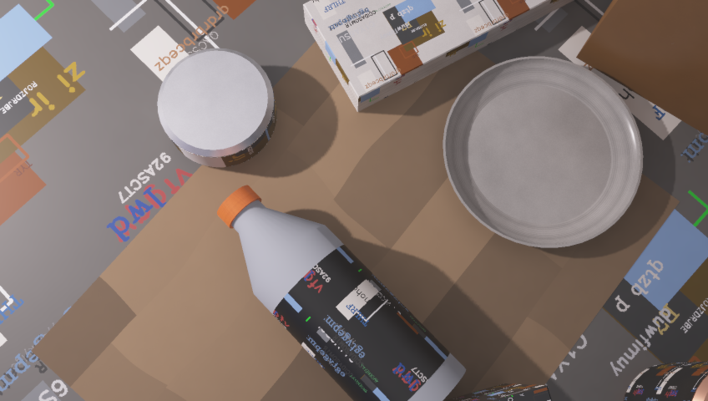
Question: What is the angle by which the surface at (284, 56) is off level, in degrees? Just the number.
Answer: 0

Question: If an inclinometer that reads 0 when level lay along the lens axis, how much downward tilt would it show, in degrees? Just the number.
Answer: 76

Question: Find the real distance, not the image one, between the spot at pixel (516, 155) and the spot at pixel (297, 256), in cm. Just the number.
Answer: 19.5

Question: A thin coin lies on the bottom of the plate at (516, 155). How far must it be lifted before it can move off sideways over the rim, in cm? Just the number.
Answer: 1.1

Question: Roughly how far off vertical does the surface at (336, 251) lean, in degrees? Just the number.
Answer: 44

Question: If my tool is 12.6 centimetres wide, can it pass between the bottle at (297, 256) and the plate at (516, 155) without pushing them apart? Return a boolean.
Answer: False

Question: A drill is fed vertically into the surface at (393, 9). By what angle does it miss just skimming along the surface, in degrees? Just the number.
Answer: 90

